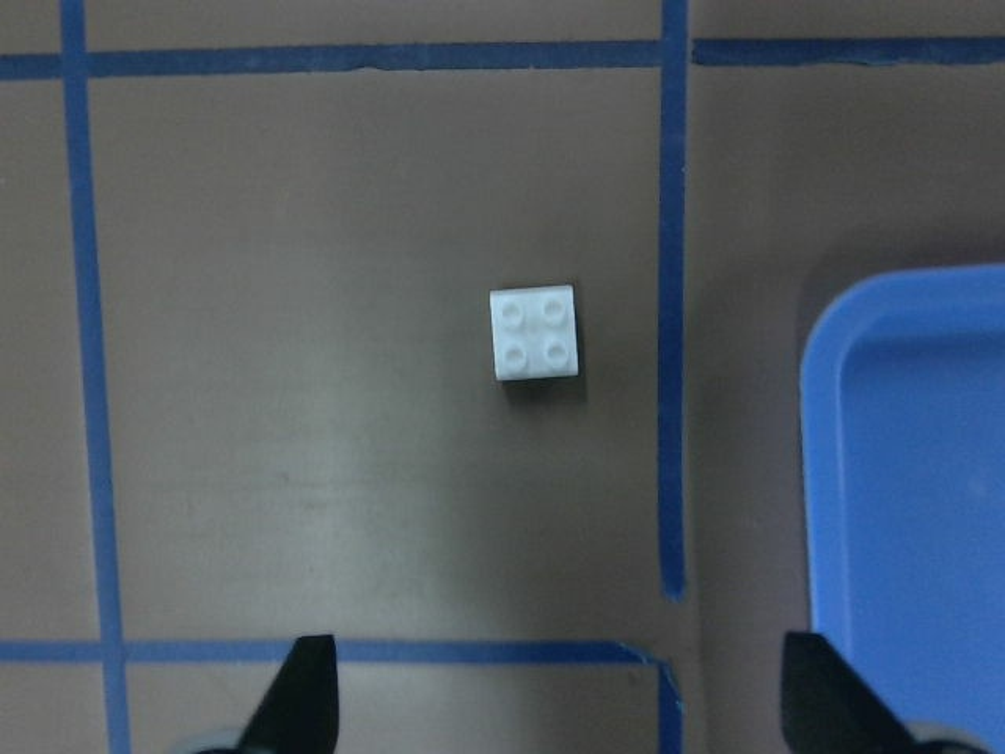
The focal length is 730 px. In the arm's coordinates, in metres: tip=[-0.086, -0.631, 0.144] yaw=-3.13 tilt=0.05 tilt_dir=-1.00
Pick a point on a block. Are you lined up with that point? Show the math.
Block: at (531, 318)
Going straight down, the gripper lands at: (547, 492)
Offset right in the image ~ -0.005 m
Offset up in the image ~ 0.072 m
Image right, in the arm's axes = (cos(yaw), sin(yaw)) = (cos(-3.13), sin(-3.13)) = (-1.000, -0.012)
Image up, in the arm's axes = (-sin(yaw), cos(yaw)) = (0.012, -1.000)
Move = offset right * image right + offset up * image up = -0.005 * (-1.000, -0.012) + 0.072 * (0.012, -1.000) = (0.006, -0.072) m
Goal = tip + move = (-0.086, -0.631) + (0.006, -0.072) = (-0.080, -0.703) m
Distance to move = sqrt(0.006**2 + (-0.072)**2) = 0.072 m
Lined up (within 0.02 m)? 0.072 >= 0.02, so no
